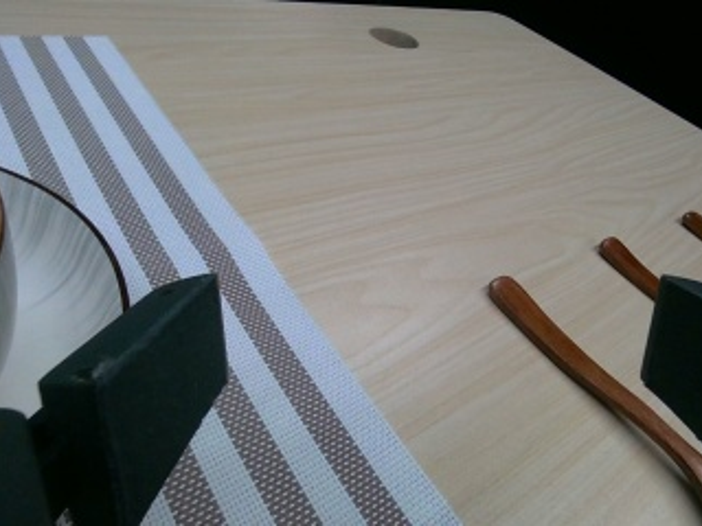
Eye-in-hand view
The depth at the spot at (628, 336) is 224 mm.
Measured from the camera, the farther of the spot at (310, 196) and the placemat located at (200, 253) is the spot at (310, 196).
Of the spot at (266, 296) and the spot at (330, 404), the one with the larger depth is the spot at (266, 296).
The range from the camera to the spot at (246, 402) is 166 mm.
Comparing the spot at (349, 498) with the spot at (402, 345), the object at greater depth is the spot at (402, 345).
The 3D distance between the placemat located at (200, 253) and the spot at (349, 498) comes to 118 mm.
